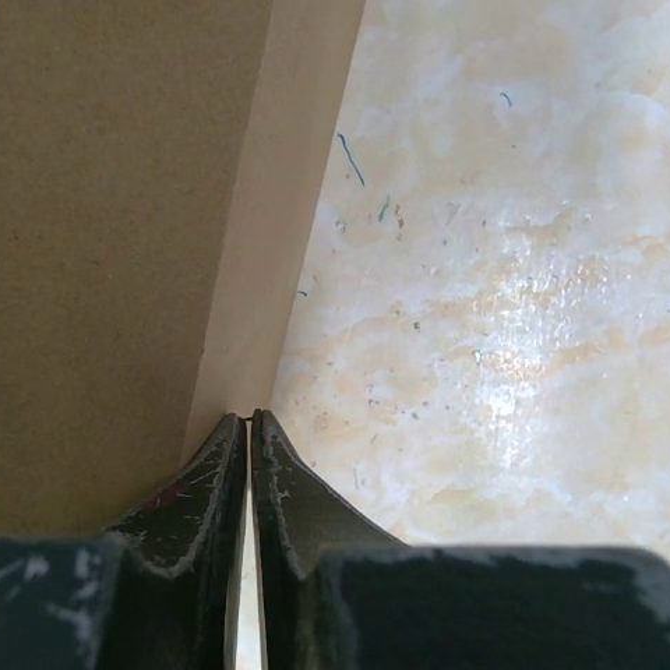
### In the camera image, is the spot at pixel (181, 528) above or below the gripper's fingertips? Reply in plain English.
In the camera image, the spot at pixel (181, 528) is below the gripper's fingertips.

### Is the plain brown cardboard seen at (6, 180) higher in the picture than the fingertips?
Yes.

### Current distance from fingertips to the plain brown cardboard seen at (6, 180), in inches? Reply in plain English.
Straight-line range from the fingertips to the plain brown cardboard seen at (6, 180): 3 inches.

